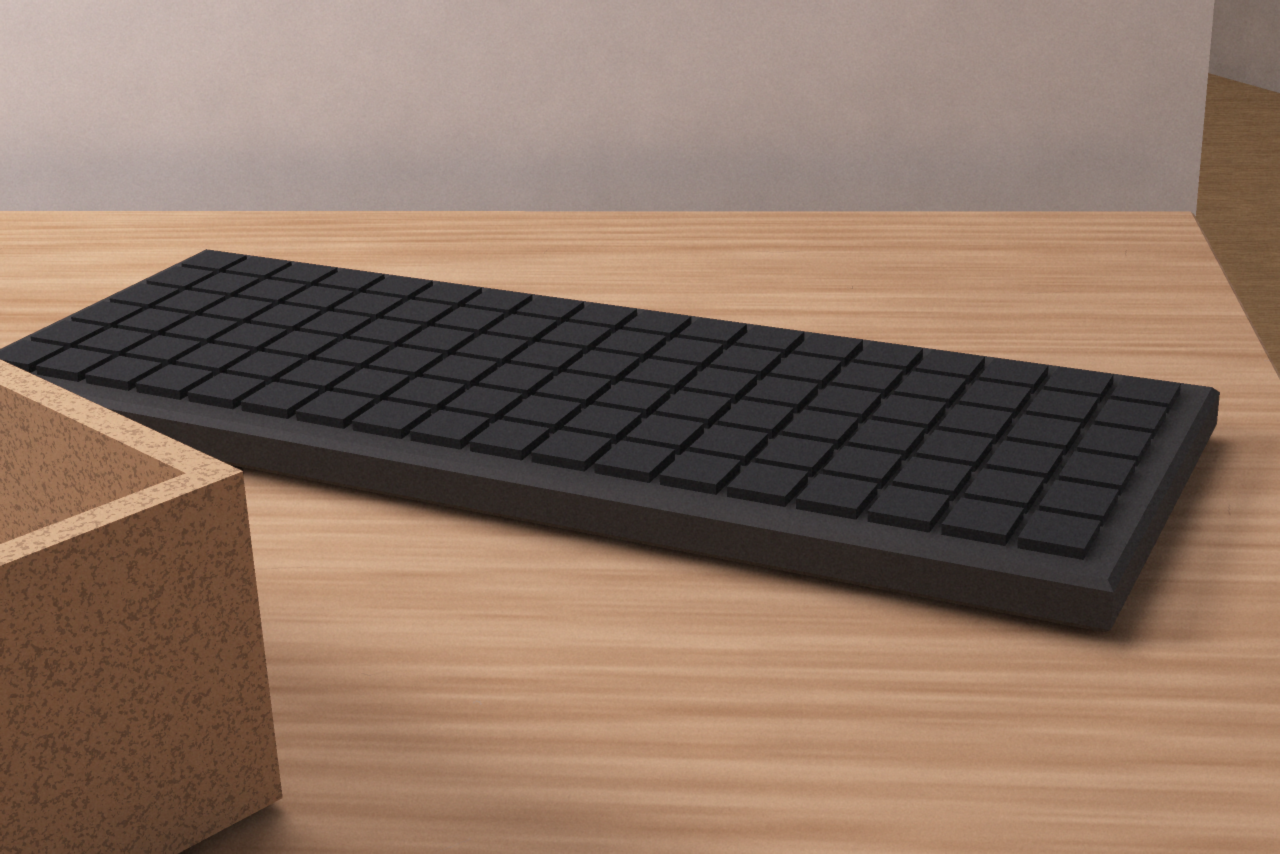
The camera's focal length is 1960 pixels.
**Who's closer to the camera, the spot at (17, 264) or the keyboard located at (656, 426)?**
the keyboard located at (656, 426)

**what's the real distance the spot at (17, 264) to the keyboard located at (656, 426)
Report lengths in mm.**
326 mm

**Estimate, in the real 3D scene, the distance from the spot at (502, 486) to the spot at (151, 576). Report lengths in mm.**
162 mm

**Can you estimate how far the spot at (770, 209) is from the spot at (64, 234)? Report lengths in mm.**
291 mm

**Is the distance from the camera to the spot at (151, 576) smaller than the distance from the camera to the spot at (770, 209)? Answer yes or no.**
yes

